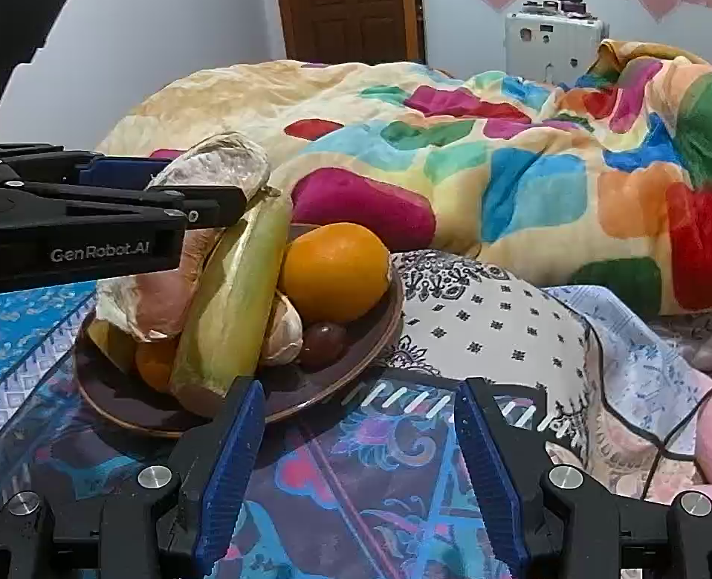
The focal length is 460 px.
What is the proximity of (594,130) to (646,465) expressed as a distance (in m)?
0.67

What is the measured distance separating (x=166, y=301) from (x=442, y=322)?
0.14m

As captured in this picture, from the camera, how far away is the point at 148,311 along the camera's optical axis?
189 millimetres

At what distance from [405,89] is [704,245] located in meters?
0.67

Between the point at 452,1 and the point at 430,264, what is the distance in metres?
1.89

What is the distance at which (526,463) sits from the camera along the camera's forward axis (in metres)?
0.08

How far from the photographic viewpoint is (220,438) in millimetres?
85

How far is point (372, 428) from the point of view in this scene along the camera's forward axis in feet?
0.64

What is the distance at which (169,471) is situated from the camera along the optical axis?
0.07 m

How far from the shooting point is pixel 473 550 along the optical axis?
0.471 feet

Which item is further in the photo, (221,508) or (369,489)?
(369,489)

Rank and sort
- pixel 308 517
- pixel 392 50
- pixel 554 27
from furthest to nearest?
pixel 392 50 > pixel 554 27 > pixel 308 517

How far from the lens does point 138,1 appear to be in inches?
58.63

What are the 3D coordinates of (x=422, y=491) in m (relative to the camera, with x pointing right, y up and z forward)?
(0.026, -0.080, 0.169)

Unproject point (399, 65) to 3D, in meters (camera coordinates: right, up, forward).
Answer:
(0.101, 0.518, 0.973)

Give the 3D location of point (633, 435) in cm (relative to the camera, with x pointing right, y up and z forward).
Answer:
(22.2, -11.8, 30.7)

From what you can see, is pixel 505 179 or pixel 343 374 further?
pixel 505 179

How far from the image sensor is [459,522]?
0.507ft

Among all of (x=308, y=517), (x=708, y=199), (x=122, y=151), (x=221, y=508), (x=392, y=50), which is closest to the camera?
(x=221, y=508)

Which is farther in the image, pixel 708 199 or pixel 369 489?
pixel 708 199

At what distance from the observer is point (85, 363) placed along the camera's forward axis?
0.22 meters

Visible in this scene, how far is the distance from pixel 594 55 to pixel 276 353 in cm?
161.4

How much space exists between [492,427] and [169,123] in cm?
76.5
